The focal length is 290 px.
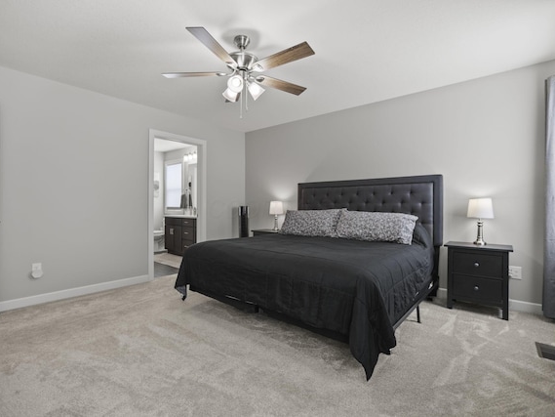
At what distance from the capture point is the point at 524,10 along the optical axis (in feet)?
7.13

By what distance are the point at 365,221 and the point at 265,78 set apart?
6.20 feet

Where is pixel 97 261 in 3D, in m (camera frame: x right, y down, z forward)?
(-2.29, 0.67, 3.67)

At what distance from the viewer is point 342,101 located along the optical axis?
3.97m

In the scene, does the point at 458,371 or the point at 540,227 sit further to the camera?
the point at 540,227

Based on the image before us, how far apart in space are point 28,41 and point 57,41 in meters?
0.25

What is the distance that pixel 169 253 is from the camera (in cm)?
646

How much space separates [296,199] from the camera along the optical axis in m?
4.95

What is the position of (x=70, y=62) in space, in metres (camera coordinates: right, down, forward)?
(-2.03, -1.43, 2.84)

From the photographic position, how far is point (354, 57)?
2804mm

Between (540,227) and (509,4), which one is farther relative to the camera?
(540,227)

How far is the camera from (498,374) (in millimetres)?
1934

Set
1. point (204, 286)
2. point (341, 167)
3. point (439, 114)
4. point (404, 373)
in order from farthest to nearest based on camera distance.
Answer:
point (341, 167) > point (439, 114) > point (204, 286) > point (404, 373)

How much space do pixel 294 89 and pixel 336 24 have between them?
649mm

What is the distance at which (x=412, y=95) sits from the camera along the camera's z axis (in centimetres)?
373

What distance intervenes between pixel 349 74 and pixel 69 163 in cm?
335

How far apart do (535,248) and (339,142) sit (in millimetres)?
2576

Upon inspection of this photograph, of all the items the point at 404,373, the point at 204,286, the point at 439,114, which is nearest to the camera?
the point at 404,373

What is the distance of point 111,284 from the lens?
3780 millimetres

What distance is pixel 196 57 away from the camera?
9.10ft

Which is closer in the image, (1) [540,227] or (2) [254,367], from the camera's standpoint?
(2) [254,367]

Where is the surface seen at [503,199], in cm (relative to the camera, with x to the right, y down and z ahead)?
(240, -9, 318)

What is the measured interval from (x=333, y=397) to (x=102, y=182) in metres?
3.55
